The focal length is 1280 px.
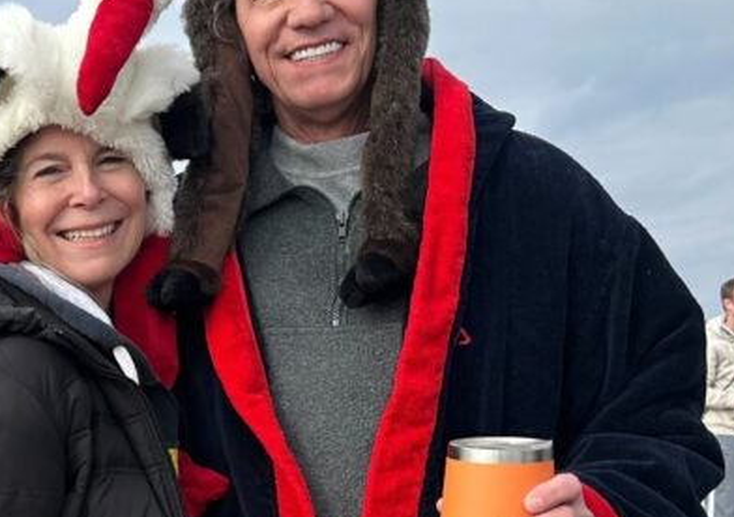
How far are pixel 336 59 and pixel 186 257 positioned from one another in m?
0.36

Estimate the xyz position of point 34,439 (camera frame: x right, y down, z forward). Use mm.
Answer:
(-390, 212, 1487)

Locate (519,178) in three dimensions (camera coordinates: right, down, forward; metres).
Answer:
(0.21, -0.11, 1.80)

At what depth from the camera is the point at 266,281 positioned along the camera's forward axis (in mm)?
1809

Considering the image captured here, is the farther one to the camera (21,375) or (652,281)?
(652,281)

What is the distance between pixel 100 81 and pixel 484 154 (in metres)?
0.54

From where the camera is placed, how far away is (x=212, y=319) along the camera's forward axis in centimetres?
177

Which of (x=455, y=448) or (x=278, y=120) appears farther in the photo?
(x=278, y=120)

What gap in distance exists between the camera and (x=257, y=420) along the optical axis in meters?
1.70

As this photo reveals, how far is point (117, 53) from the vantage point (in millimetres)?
1713

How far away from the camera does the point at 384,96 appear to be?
5.95 ft

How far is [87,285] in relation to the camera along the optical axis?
69.3 inches

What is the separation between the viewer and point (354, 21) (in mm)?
1839

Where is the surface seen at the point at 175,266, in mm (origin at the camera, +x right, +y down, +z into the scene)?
(-267, 12, 1770)

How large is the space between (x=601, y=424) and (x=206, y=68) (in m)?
0.79

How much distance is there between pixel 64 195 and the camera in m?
1.76

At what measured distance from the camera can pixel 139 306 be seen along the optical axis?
1813 millimetres

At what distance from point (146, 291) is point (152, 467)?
0.31 m

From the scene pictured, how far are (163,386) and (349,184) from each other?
0.40 metres

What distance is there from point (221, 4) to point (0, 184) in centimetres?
44

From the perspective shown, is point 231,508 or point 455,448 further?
point 231,508
